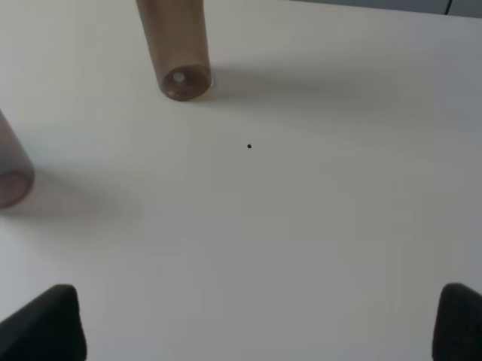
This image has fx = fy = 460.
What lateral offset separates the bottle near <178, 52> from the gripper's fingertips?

5.5 cm left

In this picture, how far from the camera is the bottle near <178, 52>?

45.9 cm

